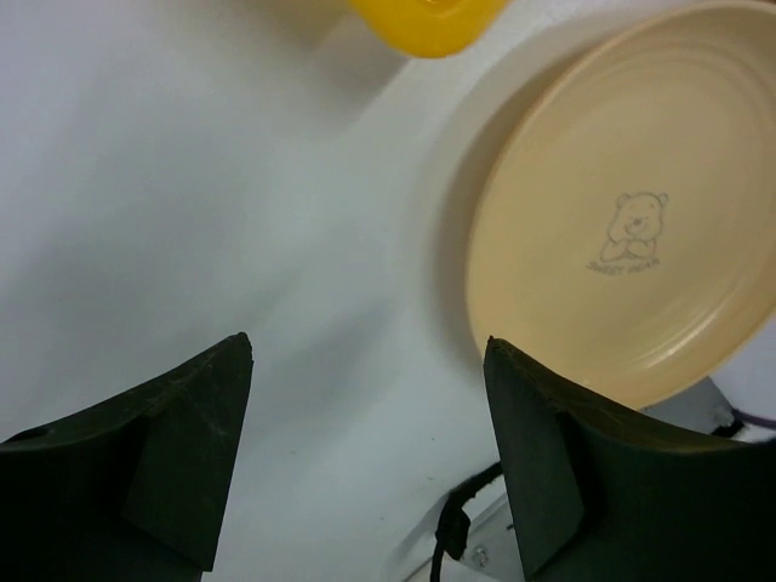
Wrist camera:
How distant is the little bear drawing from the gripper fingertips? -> 6.5 in.
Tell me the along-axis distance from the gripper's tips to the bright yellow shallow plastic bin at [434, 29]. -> 2.0 in.
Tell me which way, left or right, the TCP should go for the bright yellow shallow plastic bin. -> Right.
